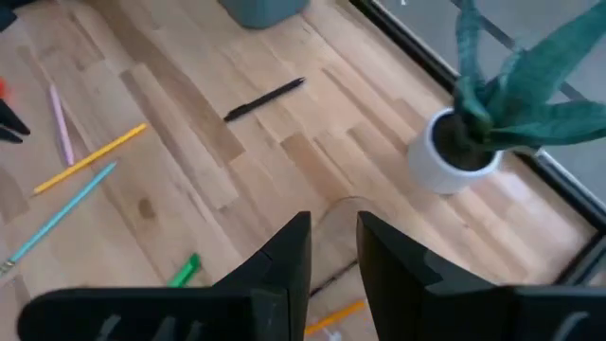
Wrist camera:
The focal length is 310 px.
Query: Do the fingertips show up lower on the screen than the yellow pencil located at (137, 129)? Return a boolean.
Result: True.
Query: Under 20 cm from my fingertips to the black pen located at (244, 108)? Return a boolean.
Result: False
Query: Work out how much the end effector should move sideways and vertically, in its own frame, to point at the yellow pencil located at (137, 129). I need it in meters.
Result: Move 0.259 m left and 0.043 m down.
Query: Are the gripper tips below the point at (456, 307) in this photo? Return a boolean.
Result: False.
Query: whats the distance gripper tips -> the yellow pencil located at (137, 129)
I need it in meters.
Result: Something like 0.429 m.
